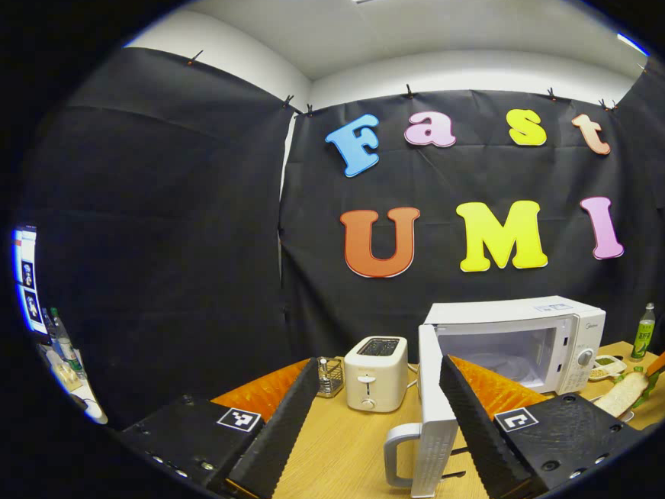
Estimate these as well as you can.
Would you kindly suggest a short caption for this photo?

Gripper facing an open microwave

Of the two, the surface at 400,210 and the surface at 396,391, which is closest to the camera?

surface at 396,391

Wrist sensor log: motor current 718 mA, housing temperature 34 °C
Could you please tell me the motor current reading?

The motor current reading is 718 mA.

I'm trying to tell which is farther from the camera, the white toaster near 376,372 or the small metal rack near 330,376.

small metal rack

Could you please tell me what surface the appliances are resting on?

They are resting on a light wood-coloured tabletop.

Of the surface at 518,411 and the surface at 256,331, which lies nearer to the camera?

surface at 518,411

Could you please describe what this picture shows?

A fisheye view shows a two-fingered gripper in front of a table with kitchen appliances, with black cloth and colourful letters hanging behind it.

